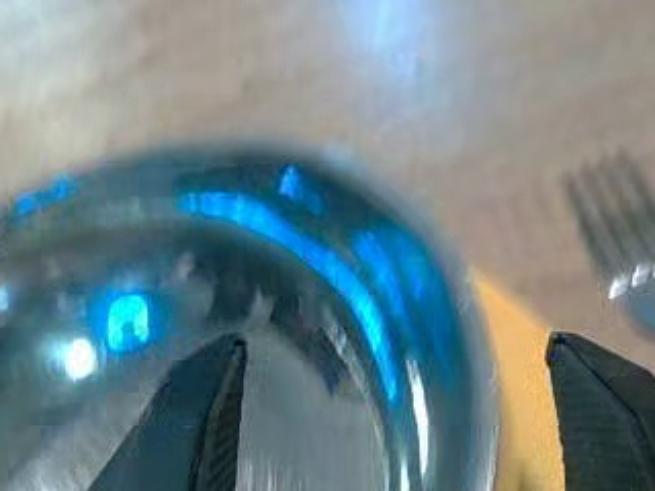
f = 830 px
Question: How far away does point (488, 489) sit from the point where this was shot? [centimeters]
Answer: Roughly 13.1 cm.

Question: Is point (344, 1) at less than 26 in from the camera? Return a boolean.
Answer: true

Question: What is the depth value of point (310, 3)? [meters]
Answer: The depth is 0.376 m.

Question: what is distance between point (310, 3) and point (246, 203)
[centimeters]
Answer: Around 20.8 cm.

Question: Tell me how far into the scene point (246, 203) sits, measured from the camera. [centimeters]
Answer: Roughly 19.4 cm.

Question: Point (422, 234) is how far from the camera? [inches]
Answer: 6.8 in.

